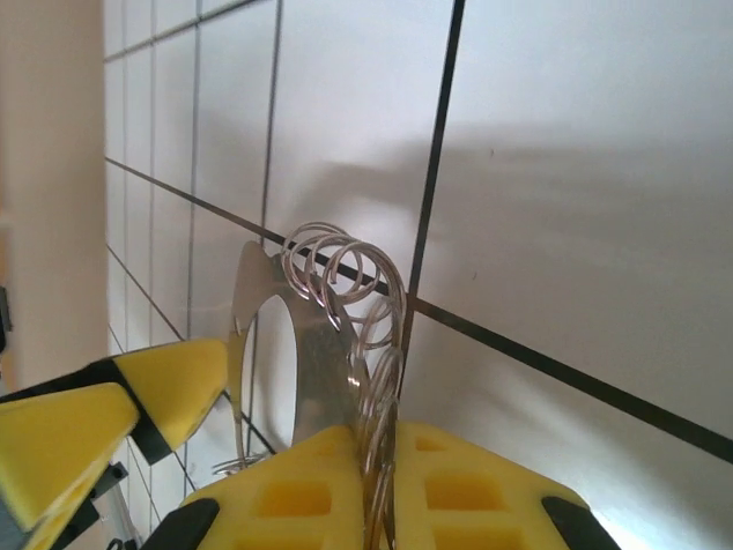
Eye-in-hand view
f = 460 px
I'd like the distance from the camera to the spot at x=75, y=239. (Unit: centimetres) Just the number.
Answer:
57.3
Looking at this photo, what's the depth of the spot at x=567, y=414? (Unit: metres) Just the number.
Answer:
0.098
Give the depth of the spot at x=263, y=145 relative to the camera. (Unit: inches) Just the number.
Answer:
8.0
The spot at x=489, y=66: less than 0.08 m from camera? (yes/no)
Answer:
no
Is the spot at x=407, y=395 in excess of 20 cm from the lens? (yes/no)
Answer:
no
